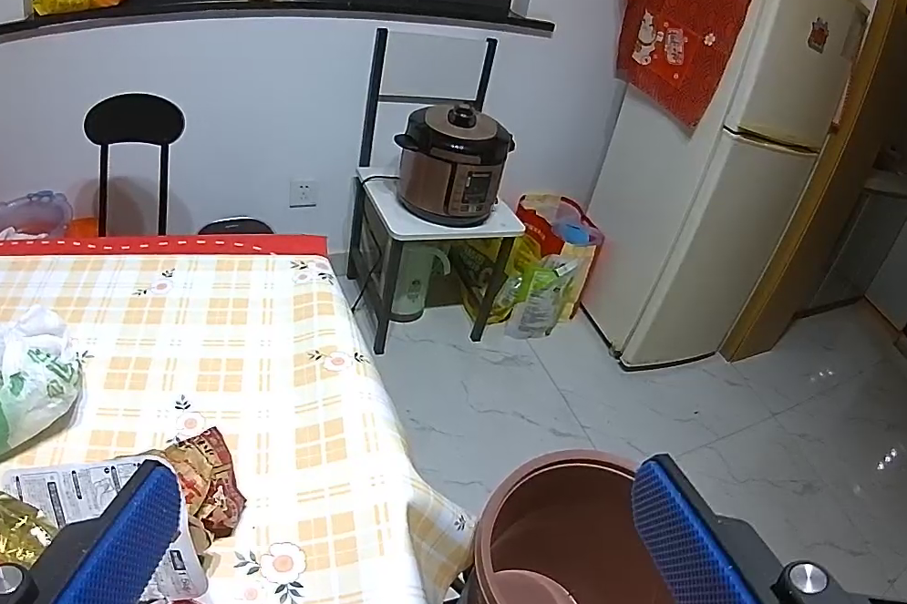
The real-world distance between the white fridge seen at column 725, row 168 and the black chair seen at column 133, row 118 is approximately 144.4 cm.
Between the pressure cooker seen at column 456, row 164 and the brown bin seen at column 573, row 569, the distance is 95.1 cm.
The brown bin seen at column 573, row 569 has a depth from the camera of 65.4 cm.
